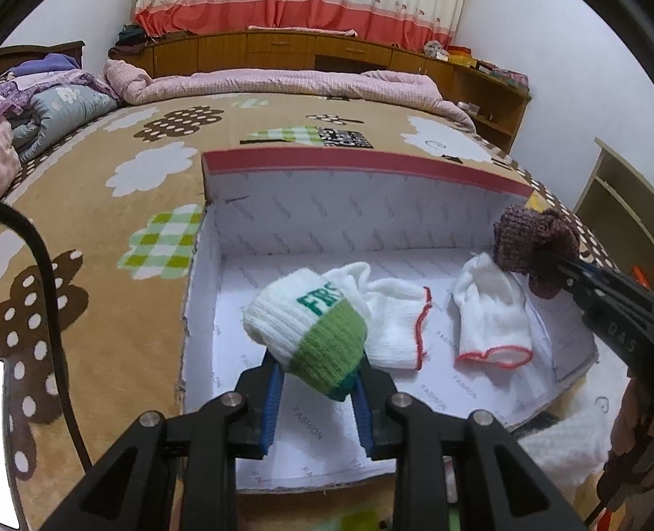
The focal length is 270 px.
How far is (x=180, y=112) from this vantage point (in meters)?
0.57

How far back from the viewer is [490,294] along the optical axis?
6.79 inches

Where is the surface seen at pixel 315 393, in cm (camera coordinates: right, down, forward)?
(-0.6, 7.2, 14.2)

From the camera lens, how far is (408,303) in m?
0.16

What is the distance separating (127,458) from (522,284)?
30.2 cm

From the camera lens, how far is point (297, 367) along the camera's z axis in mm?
96

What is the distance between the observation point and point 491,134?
64.82 inches

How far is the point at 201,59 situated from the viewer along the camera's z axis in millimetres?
1482

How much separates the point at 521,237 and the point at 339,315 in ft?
0.47

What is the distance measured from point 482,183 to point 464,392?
0.515 ft

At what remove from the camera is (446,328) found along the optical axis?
0.600 ft

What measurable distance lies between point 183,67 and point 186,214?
2150 millimetres

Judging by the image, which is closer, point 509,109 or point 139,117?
point 139,117

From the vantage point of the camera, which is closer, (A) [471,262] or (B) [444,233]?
(A) [471,262]

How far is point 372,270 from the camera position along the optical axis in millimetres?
215

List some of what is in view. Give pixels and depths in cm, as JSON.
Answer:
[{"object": "open cardboard box", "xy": [359, 165], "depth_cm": 16.6}]

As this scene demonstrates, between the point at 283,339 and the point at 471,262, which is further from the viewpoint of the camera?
the point at 471,262

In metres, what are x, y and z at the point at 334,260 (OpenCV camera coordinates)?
(0.006, -0.004, 0.217)
